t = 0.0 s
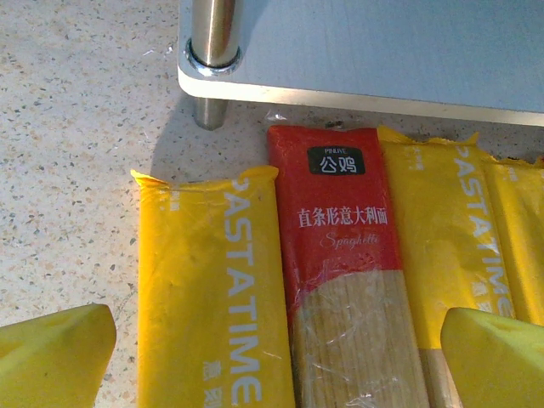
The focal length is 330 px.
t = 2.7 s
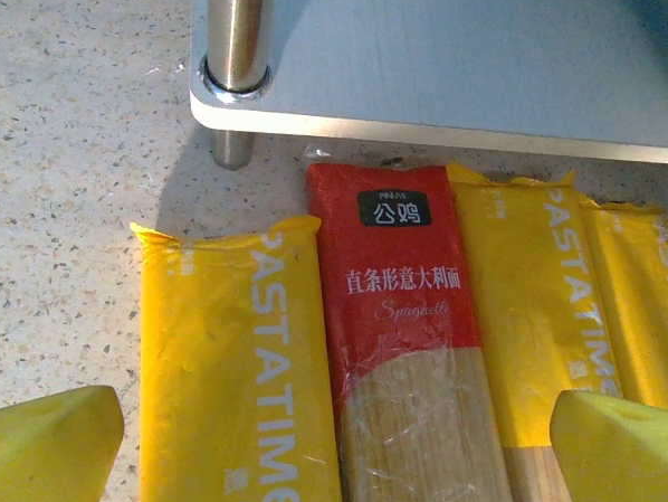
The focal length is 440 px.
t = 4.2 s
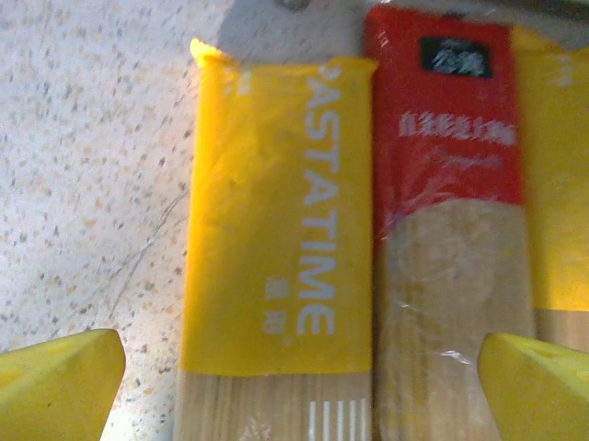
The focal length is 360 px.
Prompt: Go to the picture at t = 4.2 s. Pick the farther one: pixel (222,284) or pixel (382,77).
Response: pixel (382,77)

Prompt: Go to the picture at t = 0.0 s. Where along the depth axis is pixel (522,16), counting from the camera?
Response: 260 mm

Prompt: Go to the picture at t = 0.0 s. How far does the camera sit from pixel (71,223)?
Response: 199 mm

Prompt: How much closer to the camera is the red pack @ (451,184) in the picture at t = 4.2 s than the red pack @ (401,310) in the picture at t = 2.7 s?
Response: 44 mm

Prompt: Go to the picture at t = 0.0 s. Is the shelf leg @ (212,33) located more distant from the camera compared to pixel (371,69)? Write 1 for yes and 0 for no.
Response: 0

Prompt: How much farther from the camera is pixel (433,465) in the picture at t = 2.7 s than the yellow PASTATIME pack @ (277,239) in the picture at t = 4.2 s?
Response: 42 mm

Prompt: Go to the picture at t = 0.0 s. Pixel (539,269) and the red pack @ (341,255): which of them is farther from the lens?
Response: pixel (539,269)

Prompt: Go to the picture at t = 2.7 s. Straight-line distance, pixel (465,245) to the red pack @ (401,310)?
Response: 64 mm

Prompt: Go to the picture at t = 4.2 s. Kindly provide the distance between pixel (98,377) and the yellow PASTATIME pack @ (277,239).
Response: 82 mm

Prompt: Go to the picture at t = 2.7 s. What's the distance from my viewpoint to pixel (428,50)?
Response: 225 mm

